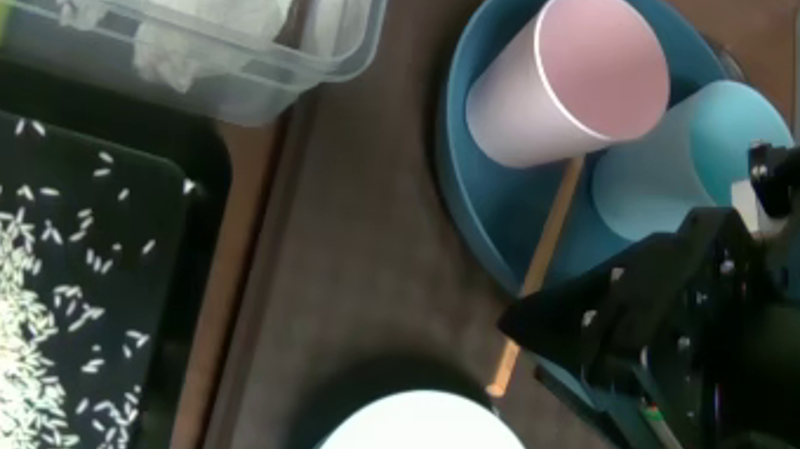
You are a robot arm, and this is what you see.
Q: How long is the pink cup near [568, 95] in actual size? I need it in mm. Answer in a sentence.
A: It comes to about 97 mm.
